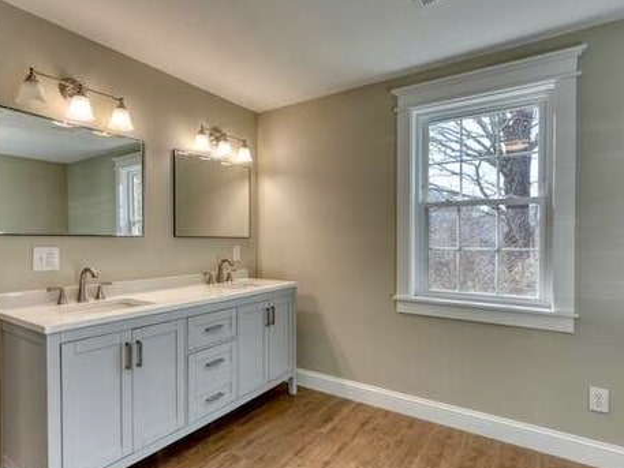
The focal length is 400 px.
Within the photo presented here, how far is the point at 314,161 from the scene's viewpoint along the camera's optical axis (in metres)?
3.21

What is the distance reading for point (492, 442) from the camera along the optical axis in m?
2.46

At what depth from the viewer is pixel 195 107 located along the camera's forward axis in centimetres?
288

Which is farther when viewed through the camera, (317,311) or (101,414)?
(317,311)

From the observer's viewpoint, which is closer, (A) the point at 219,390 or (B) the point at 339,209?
(A) the point at 219,390

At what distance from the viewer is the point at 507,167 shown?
2572 millimetres

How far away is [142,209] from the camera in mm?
2454

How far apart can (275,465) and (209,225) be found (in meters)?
1.69

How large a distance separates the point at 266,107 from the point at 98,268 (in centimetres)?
195

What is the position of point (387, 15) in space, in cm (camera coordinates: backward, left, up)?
(-210, -37, 111)

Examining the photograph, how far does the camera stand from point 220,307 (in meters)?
2.33

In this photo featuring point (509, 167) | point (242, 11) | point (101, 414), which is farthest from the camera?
point (509, 167)

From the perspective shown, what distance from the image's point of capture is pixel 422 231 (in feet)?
9.28

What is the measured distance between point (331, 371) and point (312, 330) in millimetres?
349

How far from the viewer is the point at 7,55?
1.81 metres

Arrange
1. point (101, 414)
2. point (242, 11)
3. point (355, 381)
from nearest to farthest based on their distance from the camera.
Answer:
point (101, 414) → point (242, 11) → point (355, 381)

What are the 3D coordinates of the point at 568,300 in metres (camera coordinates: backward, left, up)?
(-2.31, -1.40, -0.37)

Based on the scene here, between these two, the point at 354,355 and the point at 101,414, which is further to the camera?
the point at 354,355

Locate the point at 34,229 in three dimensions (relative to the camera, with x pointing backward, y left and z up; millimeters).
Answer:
(-1894, 1415, 21)

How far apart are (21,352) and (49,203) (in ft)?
2.58

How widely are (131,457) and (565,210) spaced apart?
261 centimetres

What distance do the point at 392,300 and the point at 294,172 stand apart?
1.30 m

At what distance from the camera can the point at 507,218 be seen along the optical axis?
2.56 metres
